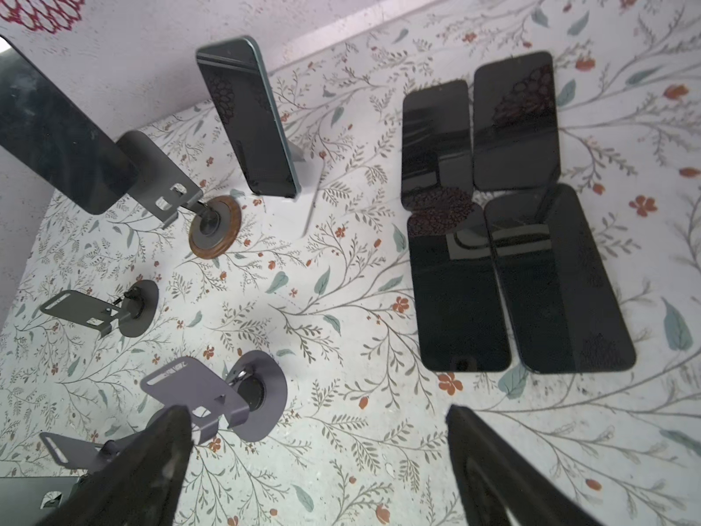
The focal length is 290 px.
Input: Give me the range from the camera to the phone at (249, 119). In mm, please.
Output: About 277 mm
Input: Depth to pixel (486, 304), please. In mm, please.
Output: About 271 mm
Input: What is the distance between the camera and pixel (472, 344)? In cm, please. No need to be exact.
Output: About 27 cm
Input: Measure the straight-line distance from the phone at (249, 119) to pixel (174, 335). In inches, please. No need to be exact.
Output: About 11 in
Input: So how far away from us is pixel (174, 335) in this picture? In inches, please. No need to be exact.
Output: About 15 in
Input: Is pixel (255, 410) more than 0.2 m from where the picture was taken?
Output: Yes
